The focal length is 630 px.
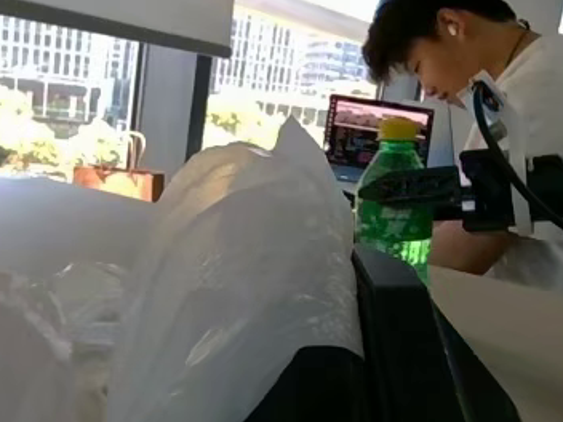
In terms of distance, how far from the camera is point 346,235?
9.0 cm

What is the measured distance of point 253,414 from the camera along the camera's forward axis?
2.41 inches

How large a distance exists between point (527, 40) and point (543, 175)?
0.627 meters

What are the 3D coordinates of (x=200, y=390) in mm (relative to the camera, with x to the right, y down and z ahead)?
(-9, 19, 67)

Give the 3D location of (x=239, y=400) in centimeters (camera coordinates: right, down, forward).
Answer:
(-0.5, 2.0, 6.6)

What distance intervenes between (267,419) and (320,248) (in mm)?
28

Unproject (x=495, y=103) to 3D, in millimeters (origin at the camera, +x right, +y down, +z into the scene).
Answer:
(144, -73, 430)

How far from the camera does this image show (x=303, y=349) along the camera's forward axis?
65 mm

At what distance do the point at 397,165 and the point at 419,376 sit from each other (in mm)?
396

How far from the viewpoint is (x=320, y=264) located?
0.261 feet

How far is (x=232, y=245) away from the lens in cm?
8.2

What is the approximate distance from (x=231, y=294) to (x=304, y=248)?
0.012 metres

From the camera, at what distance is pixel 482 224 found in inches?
17.53

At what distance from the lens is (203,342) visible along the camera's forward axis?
71 mm

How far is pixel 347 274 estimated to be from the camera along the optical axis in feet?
0.265

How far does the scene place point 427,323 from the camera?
0.227ft
